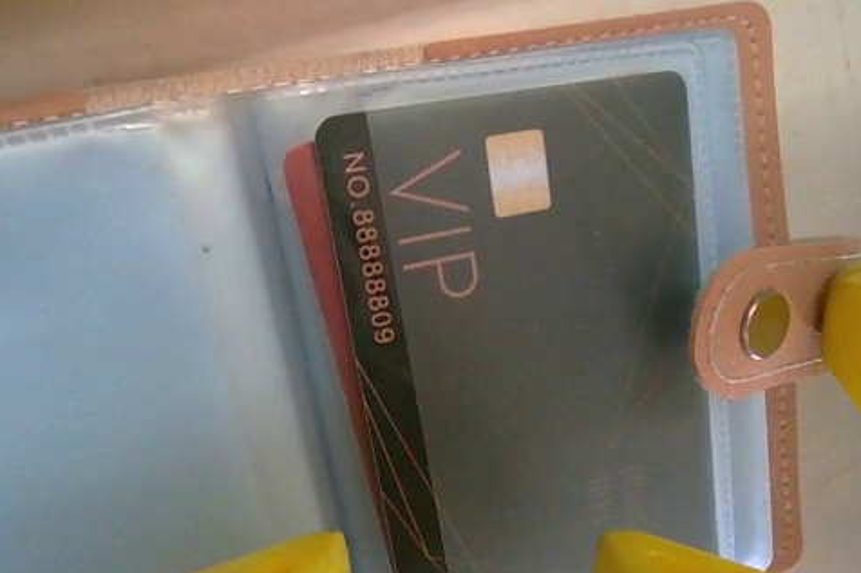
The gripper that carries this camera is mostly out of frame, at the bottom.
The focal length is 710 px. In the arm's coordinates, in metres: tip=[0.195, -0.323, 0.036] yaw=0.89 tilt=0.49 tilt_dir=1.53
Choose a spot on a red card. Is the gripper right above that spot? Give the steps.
Red card: pixel (302, 214)
Spot straight below the gripper: (446, 535)
Error right in the picture ≈ -0.019 m
Error up in the picture ≈ 0.047 m
Picture right, in the arm's axes = (cos(yaw), sin(yaw)) = (cos(0.89), sin(0.89)) = (0.629, 0.777)
Picture up, in the arm's axes = (-sin(yaw), cos(yaw)) = (-0.777, 0.629)
Move = error right × picture right + error up × picture up = -0.019 × (0.629, 0.777) + 0.047 × (-0.777, 0.629) = (-0.048, 0.015) m
Goal = tip + move = (0.195, -0.323) + (-0.048, 0.015) = (0.147, -0.308) m
Distance to move = √((-0.048)² + 0.015²) = 0.050 m
Lined up (within 0.02 m)? 0.050 ≥ 0.02, so no
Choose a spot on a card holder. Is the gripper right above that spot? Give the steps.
Card holder: pixel (62, 375)
Spot straight below the gripper: (446, 535)
Error right in the picture ≈ -0.047 m
Error up in the picture ≈ 0.028 m
Picture right, in the arm's axes = (cos(yaw), sin(yaw)) = (cos(0.89), sin(0.89)) = (0.629, 0.777)
Picture up, in the arm's axes = (-sin(yaw), cos(yaw)) = (-0.777, 0.629)
Move = error right × picture right + error up × picture up = -0.047 × (0.629, 0.777) + 0.028 × (-0.777, 0.629) = (-0.051, -0.019) m
Goal = tip + move = (0.195, -0.323) + (-0.051, -0.019) = (0.144, -0.342) m
Distance to move = √((-0.051)² + (-0.019)²) = 0.054 m
Lined up (within 0.02 m)? 0.054 ≥ 0.02, so no
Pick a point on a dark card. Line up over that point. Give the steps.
Dark card: pixel (532, 340)
Spot straight below the gripper: (446, 535)
Error right in the picture ≈ 0.012 m
Error up in the picture ≈ 0.028 m
Picture right, in the arm's axes = (cos(yaw), sin(yaw)) = (cos(0.89), sin(0.89)) = (0.629, 0.777)
Picture up, in the arm's axes = (-sin(yaw), cos(yaw)) = (-0.777, 0.629)
Move = error right × picture right + error up × picture up = 0.012 × (0.629, 0.777) + 0.028 × (-0.777, 0.629) = (-0.014, 0.027) m
Goal = tip + move = (0.195, -0.323) + (-0.014, 0.027) = (0.181, -0.296) m
Distance to move = √((-0.014)² + 0.027²) = 0.030 m
Lined up to begin with (within 0.02 m)? 0.030 ≥ 0.02, so no
